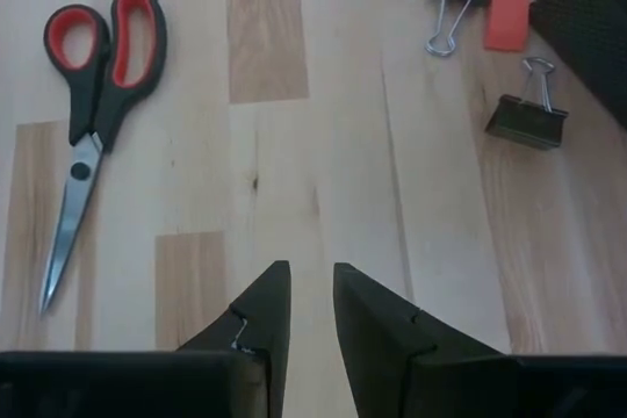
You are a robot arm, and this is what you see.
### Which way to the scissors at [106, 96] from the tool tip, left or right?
left

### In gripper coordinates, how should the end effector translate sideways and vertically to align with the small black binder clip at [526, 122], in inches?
4.6 inches to the right, 1.2 inches up

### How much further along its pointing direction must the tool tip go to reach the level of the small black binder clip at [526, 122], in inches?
3.9 inches

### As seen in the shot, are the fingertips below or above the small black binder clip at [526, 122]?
below

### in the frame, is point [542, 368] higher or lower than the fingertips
lower

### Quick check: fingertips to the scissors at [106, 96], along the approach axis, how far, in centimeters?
12.8 centimeters

